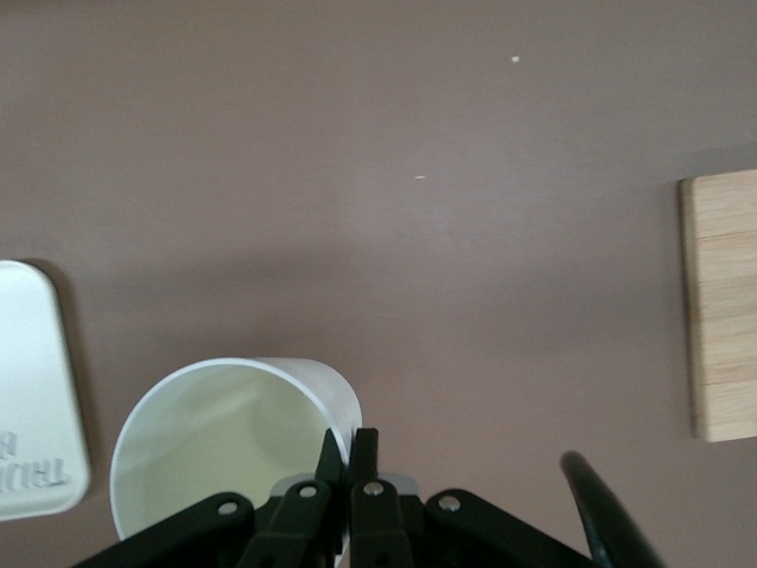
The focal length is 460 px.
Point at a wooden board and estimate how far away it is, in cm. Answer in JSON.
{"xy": [718, 201], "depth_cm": 39.0}
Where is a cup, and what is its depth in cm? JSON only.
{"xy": [227, 425], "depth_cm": 19.1}
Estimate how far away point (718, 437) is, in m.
0.412
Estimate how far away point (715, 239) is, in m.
0.393
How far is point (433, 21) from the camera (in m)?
0.375
